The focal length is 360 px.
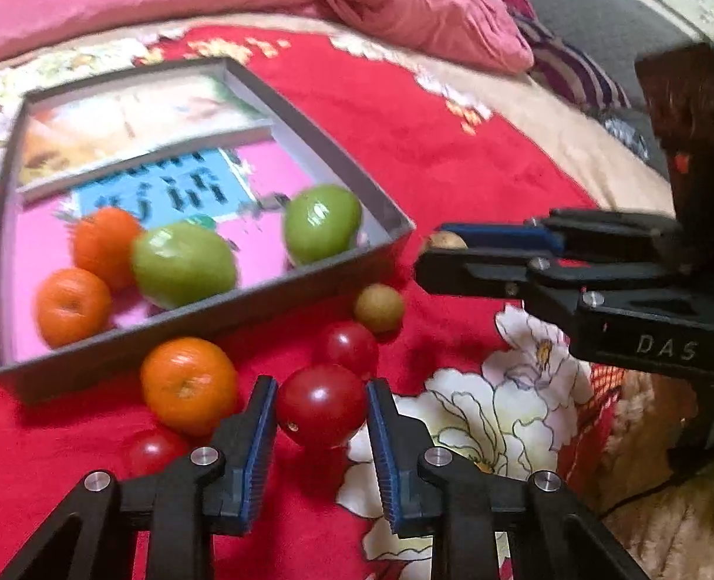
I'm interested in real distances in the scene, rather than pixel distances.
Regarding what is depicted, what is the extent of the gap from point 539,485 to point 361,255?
132mm

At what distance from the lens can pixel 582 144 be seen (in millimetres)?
566

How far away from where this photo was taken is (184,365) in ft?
0.407

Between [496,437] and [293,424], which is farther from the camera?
[496,437]

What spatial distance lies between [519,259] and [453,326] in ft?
0.286

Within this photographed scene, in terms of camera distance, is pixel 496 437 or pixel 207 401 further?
pixel 496 437

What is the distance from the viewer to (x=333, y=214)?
0.175 m

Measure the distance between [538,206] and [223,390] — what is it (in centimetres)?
32.7

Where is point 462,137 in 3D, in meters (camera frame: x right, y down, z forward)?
(0.119, -0.167, 0.361)

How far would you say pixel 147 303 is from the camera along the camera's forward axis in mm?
155

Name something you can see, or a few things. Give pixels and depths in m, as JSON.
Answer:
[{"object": "grey tray", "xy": [191, 329], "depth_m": 0.140}, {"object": "red tomato", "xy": [320, 405], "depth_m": 0.106}, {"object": "red bedspread", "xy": [450, 167], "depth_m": 0.322}]

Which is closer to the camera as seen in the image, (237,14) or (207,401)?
(207,401)

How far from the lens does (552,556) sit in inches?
1.80

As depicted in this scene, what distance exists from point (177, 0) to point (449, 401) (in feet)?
2.499

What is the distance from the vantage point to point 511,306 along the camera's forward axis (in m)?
0.222

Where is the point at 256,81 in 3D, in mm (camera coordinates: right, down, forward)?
(-90, -195, 287)

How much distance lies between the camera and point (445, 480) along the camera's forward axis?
7.0 cm

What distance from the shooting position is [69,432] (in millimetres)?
108
